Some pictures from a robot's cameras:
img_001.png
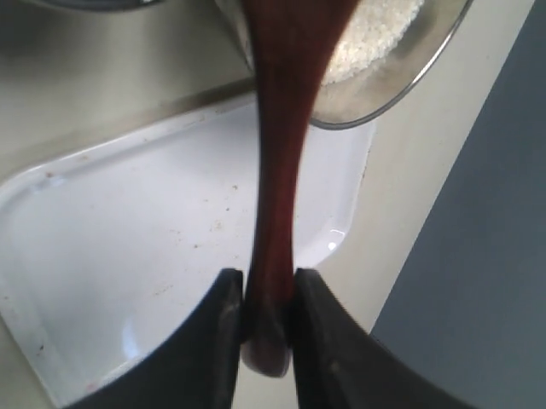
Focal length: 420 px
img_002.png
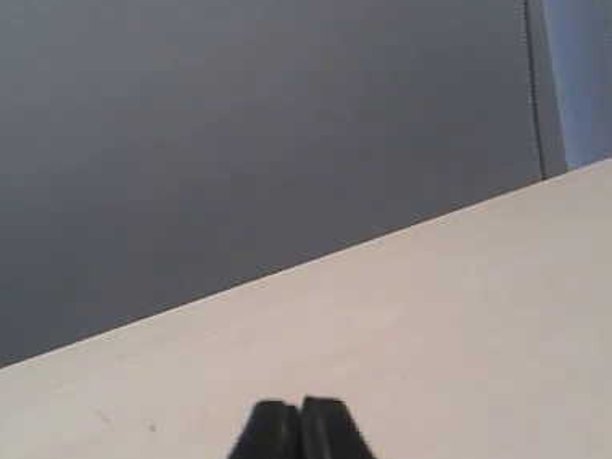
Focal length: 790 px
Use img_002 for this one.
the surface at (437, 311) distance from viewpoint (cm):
58
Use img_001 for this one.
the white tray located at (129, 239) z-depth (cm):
22
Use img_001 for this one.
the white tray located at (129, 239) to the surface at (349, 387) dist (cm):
18
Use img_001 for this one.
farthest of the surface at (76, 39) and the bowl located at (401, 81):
bowl located at (401, 81)
